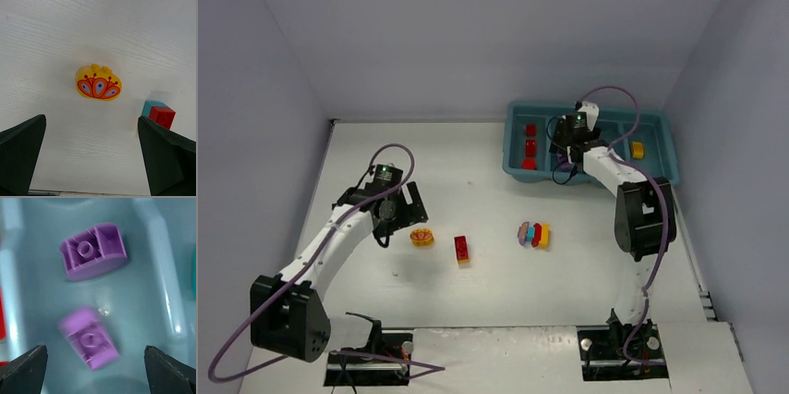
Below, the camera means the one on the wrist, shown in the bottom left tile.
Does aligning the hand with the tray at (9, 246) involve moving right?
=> no
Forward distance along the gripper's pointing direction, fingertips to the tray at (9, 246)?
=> Roughly 77 mm ahead of the tips.
